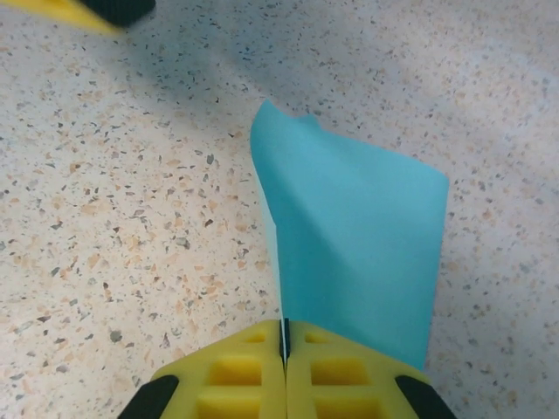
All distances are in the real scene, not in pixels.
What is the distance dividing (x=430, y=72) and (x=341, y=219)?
4.62 inches

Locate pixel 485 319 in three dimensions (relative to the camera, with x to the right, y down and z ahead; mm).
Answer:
(76, 40, 127)

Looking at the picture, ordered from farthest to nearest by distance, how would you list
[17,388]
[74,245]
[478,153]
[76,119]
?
[478,153] > [76,119] > [74,245] > [17,388]

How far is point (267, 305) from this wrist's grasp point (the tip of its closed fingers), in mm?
25

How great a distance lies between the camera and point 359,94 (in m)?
0.175

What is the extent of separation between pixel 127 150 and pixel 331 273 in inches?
3.75

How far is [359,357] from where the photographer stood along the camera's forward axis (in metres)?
0.069

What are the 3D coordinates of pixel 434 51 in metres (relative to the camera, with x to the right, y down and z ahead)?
(0.092, -0.096, 0.202)

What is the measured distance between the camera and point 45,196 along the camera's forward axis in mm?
125

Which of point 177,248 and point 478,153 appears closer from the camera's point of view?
point 177,248

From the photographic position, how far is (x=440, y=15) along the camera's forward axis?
22.3 centimetres

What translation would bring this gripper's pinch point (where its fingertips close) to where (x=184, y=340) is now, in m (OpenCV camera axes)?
(-0.032, 0.006, 0.016)

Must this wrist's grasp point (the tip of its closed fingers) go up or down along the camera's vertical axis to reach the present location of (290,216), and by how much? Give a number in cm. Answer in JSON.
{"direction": "up", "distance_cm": 3.3}

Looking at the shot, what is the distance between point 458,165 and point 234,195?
107 millimetres

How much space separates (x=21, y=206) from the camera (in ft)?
0.399

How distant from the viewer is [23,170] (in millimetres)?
128

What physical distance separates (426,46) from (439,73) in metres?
0.023

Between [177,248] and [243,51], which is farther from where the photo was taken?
[243,51]

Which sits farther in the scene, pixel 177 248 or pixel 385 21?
pixel 385 21

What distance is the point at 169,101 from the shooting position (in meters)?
0.155

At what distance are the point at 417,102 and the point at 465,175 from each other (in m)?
0.047

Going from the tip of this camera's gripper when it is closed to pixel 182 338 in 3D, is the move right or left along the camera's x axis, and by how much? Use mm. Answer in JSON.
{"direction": "left", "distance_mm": 33}

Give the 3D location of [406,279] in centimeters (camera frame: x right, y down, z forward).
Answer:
(4.7, 2.5, 12.8)

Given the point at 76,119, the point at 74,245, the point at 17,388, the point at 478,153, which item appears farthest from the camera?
the point at 478,153

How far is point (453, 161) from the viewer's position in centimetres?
16.2

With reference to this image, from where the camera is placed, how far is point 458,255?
13.8cm

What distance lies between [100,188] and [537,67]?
25.6 cm
